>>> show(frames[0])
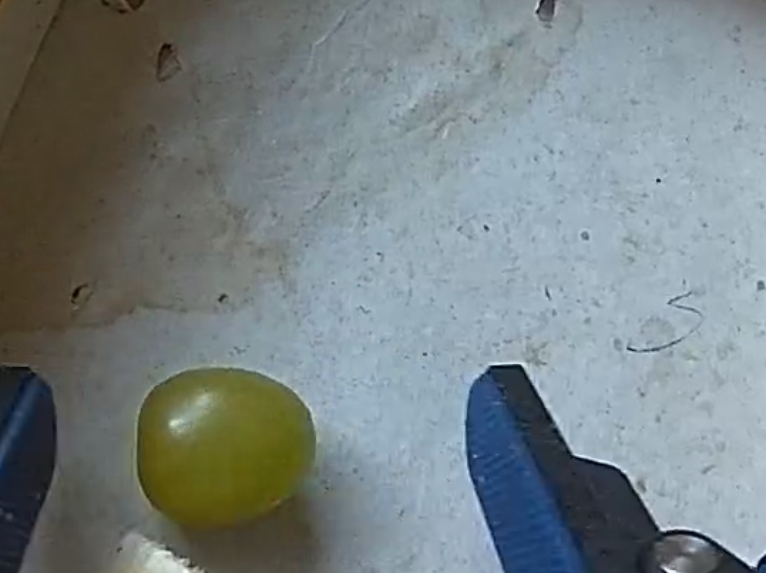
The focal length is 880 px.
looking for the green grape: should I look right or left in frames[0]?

left

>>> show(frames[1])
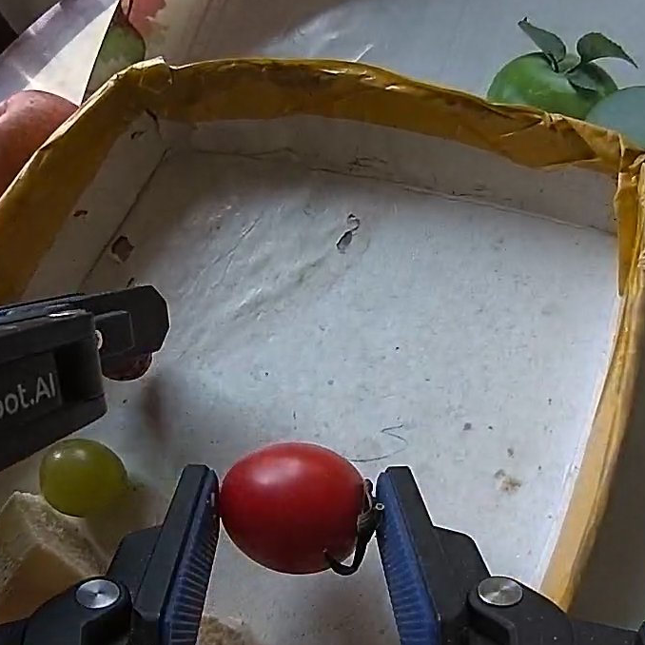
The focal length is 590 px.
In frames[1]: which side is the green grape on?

left

